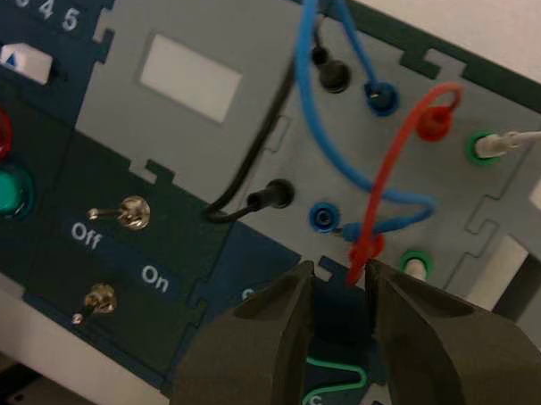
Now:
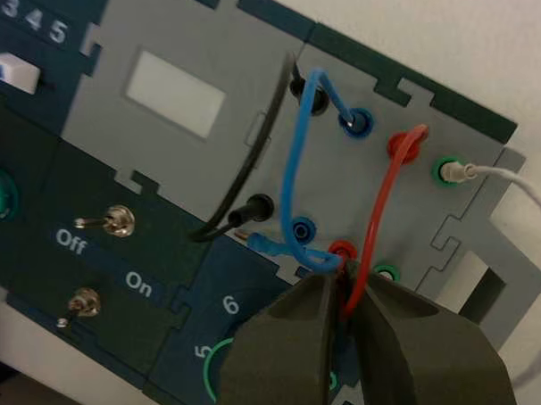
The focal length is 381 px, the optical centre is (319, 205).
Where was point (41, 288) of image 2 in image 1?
[57, 285]
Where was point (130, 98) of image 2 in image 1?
[144, 84]
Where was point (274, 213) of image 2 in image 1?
[295, 199]
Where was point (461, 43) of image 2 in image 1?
[488, 19]
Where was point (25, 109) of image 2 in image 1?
[39, 100]
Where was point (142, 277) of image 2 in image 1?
[158, 271]
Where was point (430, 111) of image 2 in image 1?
[462, 82]
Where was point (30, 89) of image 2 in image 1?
[42, 78]
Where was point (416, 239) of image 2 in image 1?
[449, 223]
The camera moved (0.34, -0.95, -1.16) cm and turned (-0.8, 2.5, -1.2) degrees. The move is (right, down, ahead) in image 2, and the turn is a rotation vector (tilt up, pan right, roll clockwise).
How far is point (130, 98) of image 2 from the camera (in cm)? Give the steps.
In image 1: (144, 84)
Lens distortion: small
Corrected for the turn = (144, 84) rotated by (0.8, -2.5, 1.2) degrees = (125, 72)
Parallax in y = 72 - 98 = -26 px
Pixels from centre = 72 - 205 = -133 px
Depth = (focal length * move down - pixels from centre * move ahead) / parallax = (381 * (-0.95) - (-133) * (-1.16)) / (-26) = (-361.95 - 154.28) / (-26) = -516.23 / (-26) = 19.9 cm
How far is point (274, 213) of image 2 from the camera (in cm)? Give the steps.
In image 1: (295, 199)
Lens distortion: small
Corrected for the turn = (295, 199) rotated by (0.8, -2.5, 1.2) degrees = (278, 193)
Parallax in y = 193 - 213 = -20 px
Pixels from centre = 193 - 205 = -12 px
Depth = (focal length * move down - pixels from centre * move ahead) / parallax = (381 * (-0.95) - (-12) * (-1.16)) / (-20) = (-361.95 - 13.92) / (-20) = -375.87 / (-20) = 18.8 cm
